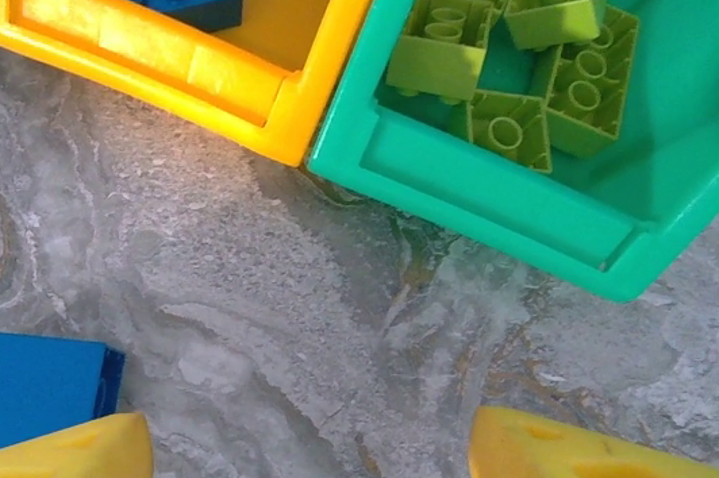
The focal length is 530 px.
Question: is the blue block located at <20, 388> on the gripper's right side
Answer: no

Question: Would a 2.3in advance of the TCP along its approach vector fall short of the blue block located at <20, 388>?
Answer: no

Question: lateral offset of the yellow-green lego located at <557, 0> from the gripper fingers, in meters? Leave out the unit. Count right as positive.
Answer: 0.096

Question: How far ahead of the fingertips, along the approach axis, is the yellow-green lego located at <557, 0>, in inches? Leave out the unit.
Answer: 5.9

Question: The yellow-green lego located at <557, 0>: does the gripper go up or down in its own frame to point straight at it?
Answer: up

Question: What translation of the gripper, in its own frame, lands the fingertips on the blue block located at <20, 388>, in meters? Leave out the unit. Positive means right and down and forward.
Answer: -0.078, 0.026, 0.042

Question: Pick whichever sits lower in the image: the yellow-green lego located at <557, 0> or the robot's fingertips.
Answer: the robot's fingertips

